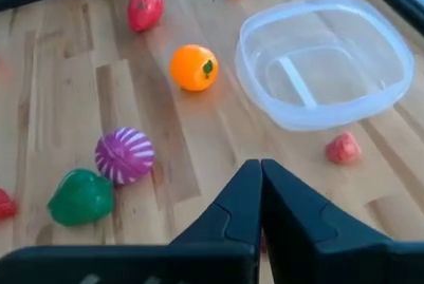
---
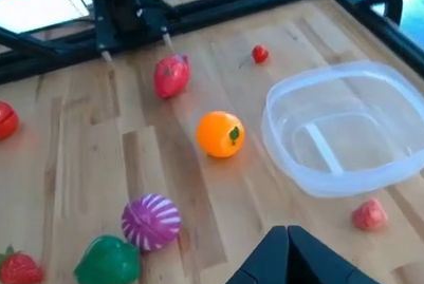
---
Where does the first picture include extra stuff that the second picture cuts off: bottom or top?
bottom
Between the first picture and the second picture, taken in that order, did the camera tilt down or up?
up
